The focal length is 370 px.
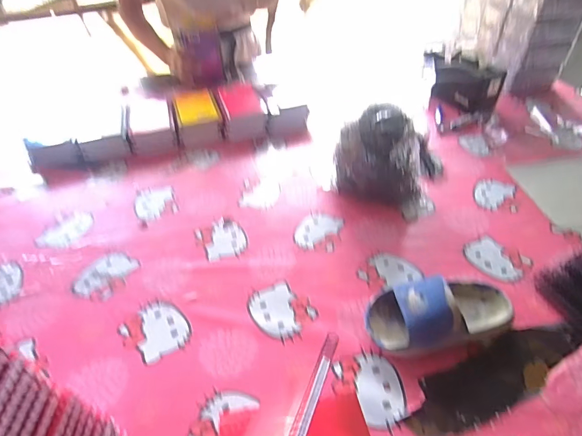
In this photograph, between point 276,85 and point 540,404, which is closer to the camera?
point 540,404

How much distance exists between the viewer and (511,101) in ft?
2.915

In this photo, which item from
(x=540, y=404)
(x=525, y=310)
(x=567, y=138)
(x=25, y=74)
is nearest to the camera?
(x=540, y=404)

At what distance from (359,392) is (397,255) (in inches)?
8.52

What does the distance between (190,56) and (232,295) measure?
2.335 ft

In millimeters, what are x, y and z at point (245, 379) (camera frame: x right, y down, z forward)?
(-51, 180, 417)

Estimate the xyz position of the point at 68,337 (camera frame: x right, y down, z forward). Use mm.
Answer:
(-276, 148, 463)

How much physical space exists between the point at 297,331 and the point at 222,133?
0.479 meters

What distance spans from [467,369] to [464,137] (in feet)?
1.713

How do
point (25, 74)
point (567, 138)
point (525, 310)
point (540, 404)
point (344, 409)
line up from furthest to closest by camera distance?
point (25, 74)
point (567, 138)
point (525, 310)
point (540, 404)
point (344, 409)

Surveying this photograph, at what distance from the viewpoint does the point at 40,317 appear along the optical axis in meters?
0.485

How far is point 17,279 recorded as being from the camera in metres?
0.533

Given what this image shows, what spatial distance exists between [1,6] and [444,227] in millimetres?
1679

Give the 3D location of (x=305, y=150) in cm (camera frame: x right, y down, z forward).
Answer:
(2.9, -13.9, 77.1)

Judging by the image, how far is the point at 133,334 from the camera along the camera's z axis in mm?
463

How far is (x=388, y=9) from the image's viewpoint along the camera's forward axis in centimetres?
153.9

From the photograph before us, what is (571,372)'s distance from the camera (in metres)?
0.414

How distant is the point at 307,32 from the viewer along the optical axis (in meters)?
1.670

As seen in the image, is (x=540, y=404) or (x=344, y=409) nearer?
(x=344, y=409)

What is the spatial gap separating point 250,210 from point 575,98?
2.813ft

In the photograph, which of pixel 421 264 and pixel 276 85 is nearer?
pixel 421 264

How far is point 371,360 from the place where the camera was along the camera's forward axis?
0.429 m

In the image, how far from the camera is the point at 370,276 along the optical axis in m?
0.519
